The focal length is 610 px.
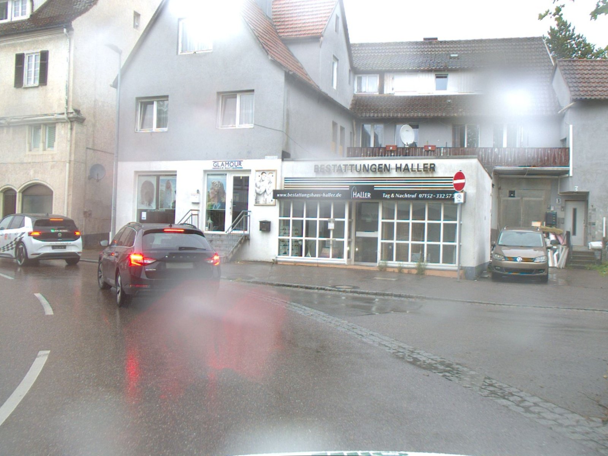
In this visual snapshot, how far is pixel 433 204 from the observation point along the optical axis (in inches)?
820

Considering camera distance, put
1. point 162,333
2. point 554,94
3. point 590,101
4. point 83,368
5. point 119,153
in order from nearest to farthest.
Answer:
point 83,368 → point 162,333 → point 119,153 → point 590,101 → point 554,94

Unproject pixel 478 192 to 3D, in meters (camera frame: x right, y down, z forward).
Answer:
(5.81, -1.14, 20.16)

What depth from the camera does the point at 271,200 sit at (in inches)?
901

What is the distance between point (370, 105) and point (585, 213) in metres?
11.8

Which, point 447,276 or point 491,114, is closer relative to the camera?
point 447,276

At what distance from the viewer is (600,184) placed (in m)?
27.7

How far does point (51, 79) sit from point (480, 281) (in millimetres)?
20273

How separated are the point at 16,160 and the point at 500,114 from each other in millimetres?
22902

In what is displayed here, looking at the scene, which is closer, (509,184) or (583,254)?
(583,254)

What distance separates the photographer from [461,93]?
31.1 meters

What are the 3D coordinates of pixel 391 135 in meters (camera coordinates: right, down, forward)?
(4.48, -4.51, 31.19)

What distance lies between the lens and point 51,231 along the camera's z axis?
18845mm

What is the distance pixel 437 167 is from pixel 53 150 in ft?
57.1

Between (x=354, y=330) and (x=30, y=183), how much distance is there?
23.1m

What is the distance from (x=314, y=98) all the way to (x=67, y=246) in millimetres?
11623

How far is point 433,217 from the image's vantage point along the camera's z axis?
20.8m

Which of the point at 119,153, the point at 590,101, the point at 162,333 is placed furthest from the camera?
the point at 590,101

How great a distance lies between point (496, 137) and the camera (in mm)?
30363

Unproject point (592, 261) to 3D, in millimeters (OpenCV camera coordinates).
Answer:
(12321, 1355, 25706)

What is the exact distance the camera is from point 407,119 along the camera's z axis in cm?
3094

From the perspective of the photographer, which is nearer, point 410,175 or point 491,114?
point 410,175

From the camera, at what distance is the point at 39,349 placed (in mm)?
7683
